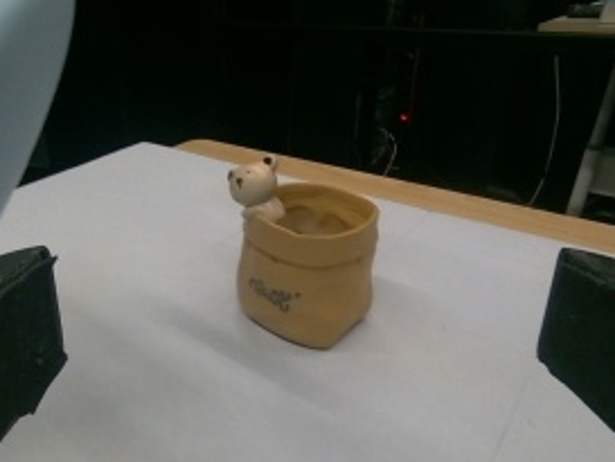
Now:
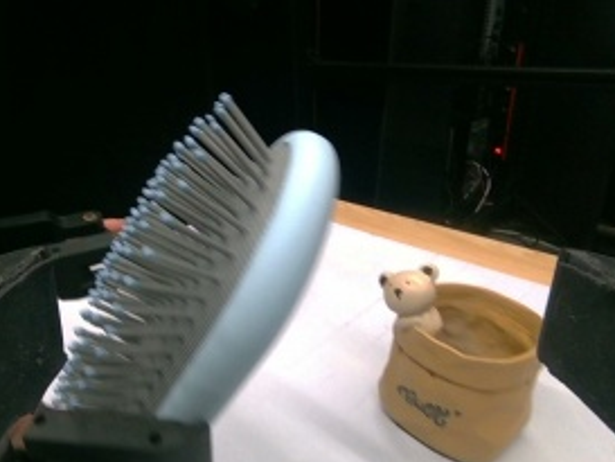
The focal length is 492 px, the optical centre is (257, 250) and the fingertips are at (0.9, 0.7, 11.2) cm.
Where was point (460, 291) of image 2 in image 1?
[308, 190]
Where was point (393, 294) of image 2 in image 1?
[235, 184]
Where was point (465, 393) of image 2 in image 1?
[302, 273]
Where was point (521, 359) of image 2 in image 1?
[347, 234]
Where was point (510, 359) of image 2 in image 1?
[337, 234]
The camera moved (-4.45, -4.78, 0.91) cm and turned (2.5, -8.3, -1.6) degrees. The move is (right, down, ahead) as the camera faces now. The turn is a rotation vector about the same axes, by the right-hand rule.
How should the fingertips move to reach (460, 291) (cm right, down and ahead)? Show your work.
In image 1: (308, 190)
Lens distortion: small
Corrected for the turn = (308, 190) rotated by (-2.5, 8.3, 1.6) degrees = (383, 213)
Shift in y = 213 − 291 = -78 px
Pixels from centre = 213 − 250 = -37 px
Depth = (focal length × move down − pixels from centre × move ahead) / shift = (492 × (-4.78) − (-37) × 0.91) / (-78) = (-2351.76 − (-33.67)) / (-78) = -2318.09 / (-78) = 29.7 cm
Right of the camera = (x − centre x) × depth / focal length = (460 − 257) × 29.7 / 492 = 12.3 cm
Down from the camera = (y − centre y) × depth / focal length = (291 − 250) × 29.7 / 492 = 2.5 cm
From the fingertips = (right, down, depth) − fingertips = (12.3, 2.5, 29.7) − (0.9, 0.7, 11.2) = (11.4, 1.8, 18.5) cm
Would the fingertips close on that exact spot? no
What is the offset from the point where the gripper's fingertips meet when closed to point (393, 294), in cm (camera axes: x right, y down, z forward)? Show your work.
In image 1: (235, 184)
Lens distortion: small
Corrected for the turn = (235, 184) rotated by (-2.5, 8.3, 1.6) degrees = (308, 206)
Shift in y = 206 − 294 = -88 px
Pixels from centre = 206 − 250 = -44 px
Depth = (focal length × move down − pixels from centre × move ahead) / shift = (492 × (-4.78) − (-44) × 0.91) / (-88) = (-2351.76 − (-40.04)) / (-88) = -2311.72 / (-88) = 26.3 cm
Right of the camera = (x − centre x) × depth / focal length = (393 − 257) × 26.3 / 492 = 7.3 cm
Down from the camera = (y − centre y) × depth / focal length = (294 − 250) × 26.3 / 492 = 2.4 cm
From the fingertips = (right, down, depth) − fingertips = (7.3, 2.4, 26.3) − (0.9, 0.7, 11.2) = (6.4, 1.7, 15.1) cm
Would the fingertips close on that exact spot? no
